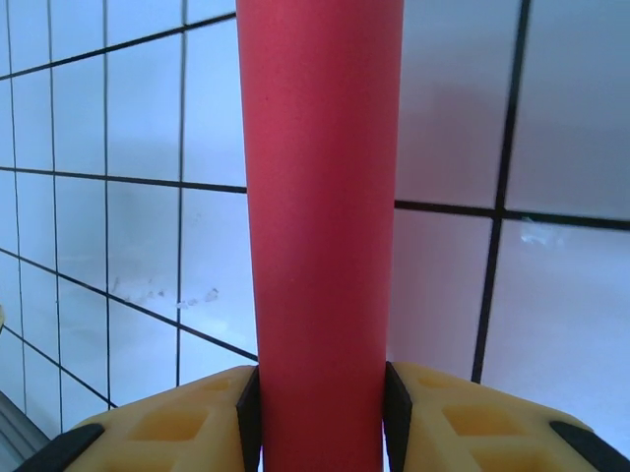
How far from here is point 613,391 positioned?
0.441 feet

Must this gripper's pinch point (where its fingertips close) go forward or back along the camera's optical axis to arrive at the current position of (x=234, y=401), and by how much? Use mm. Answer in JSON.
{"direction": "back", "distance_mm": 22}

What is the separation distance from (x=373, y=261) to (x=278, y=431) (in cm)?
4.2

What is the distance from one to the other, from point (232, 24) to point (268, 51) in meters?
0.185

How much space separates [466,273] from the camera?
0.160 m

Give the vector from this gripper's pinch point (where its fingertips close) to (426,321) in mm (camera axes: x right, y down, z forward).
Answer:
(48, 1, 79)

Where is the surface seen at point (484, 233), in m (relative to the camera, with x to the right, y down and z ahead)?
(0.068, -0.003, 0.155)

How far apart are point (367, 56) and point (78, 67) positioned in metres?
0.362

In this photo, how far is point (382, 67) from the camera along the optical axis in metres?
0.068

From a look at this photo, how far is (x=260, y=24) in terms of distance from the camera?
68 millimetres

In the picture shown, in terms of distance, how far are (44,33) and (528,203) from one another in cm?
43.9

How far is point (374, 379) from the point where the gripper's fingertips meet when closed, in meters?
0.018

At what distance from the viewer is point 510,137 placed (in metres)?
0.146

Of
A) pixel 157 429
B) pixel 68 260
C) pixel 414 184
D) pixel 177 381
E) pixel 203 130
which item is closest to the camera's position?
pixel 157 429

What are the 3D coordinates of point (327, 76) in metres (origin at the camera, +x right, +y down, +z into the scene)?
(0.002, -0.028, 0.066)

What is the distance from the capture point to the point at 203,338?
0.264m

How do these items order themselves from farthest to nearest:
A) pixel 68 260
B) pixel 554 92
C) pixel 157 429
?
pixel 68 260
pixel 554 92
pixel 157 429

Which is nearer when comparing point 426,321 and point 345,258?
point 345,258

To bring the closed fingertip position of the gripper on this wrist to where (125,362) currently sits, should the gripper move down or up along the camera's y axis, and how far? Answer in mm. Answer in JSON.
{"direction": "down", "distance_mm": 69}

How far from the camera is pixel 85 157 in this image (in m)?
0.338

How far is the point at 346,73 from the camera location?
6.5 cm

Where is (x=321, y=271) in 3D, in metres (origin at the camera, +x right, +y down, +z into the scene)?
(0.001, 0.006, 0.071)

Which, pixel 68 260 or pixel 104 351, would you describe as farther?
pixel 68 260

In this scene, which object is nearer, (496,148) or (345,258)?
(345,258)

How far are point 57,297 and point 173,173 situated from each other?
23.7cm

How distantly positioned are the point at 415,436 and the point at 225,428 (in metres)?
0.032

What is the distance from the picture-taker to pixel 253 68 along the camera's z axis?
0.070 meters
